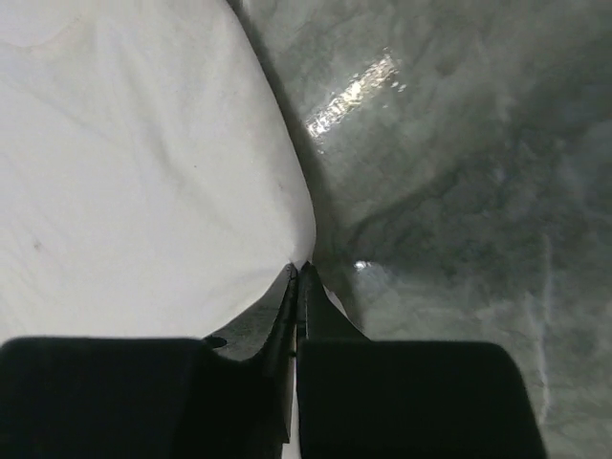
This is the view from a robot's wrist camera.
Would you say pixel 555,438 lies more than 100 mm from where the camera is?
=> yes
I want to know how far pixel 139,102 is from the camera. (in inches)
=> 6.2 in
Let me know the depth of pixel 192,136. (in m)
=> 0.152 m
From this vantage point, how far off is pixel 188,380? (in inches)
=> 1.3 in
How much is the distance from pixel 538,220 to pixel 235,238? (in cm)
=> 11.7 cm
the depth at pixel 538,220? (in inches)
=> 4.4 in
